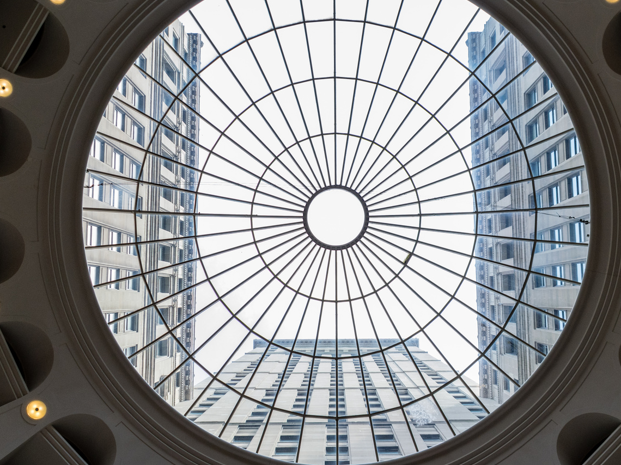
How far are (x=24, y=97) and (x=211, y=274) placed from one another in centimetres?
748

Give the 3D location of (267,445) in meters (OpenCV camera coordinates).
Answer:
(-2.21, 11.03, 27.94)

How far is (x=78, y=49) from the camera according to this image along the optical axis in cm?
1431

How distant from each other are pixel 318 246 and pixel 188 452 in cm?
738

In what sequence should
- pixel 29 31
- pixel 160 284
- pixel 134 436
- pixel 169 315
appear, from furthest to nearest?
pixel 160 284, pixel 169 315, pixel 134 436, pixel 29 31

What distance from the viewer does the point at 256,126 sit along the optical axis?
16.7 m

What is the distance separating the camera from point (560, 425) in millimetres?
15334

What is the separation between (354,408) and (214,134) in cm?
2179

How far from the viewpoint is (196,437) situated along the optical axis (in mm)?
16551

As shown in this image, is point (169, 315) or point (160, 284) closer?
point (169, 315)

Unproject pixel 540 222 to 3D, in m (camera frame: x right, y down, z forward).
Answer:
(12.89, -0.56, 28.78)

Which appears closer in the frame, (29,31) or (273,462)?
(29,31)

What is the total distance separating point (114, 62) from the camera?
48.5ft

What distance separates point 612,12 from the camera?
42.1 ft

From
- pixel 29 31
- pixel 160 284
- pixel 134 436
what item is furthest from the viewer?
pixel 160 284

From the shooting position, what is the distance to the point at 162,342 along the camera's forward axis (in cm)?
2126

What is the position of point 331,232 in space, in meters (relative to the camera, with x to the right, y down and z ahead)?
(0.70, -0.01, 17.21)

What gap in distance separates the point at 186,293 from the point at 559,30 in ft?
55.0

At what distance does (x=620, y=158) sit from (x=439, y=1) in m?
6.73

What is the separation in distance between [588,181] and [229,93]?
1112cm

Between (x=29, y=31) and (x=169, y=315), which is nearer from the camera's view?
(x=29, y=31)

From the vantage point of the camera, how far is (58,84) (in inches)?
567

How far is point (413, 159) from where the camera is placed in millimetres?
16692
